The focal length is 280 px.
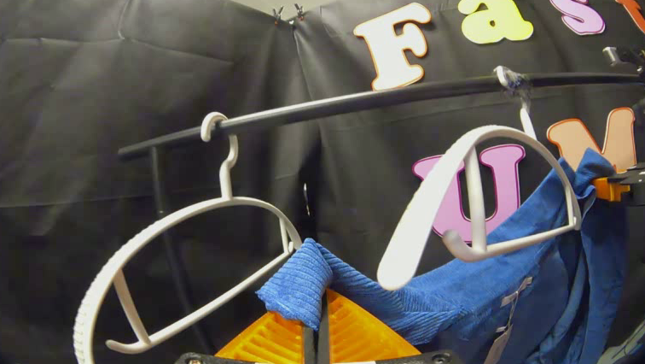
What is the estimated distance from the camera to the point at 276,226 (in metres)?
0.713

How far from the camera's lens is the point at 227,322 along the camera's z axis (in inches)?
21.13

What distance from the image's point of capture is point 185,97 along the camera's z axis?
532mm

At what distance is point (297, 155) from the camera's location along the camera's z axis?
795mm

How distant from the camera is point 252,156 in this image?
2.224 feet

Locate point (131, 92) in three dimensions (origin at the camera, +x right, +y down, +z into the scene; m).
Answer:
(-0.387, -0.198, 0.425)

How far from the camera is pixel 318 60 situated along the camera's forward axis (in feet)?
2.872

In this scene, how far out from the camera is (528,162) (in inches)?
20.64

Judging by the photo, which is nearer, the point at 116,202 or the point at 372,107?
the point at 372,107

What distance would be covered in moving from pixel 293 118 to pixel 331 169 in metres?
0.635

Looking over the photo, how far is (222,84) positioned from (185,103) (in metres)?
0.137

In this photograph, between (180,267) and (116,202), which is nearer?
(180,267)

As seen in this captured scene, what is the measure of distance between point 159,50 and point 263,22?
0.467 metres

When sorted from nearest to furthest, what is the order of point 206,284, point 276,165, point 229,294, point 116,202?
point 229,294
point 116,202
point 206,284
point 276,165

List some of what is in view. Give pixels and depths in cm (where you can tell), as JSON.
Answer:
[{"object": "paper tag", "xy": [498, 349]}, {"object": "ribbed knit garment", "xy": [520, 280]}, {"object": "thin clothes rail", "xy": [368, 97], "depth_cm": 21.8}]

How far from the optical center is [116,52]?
1.292 feet

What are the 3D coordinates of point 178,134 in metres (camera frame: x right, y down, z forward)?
(-0.141, -0.051, 0.238)

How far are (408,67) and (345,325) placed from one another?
790 mm
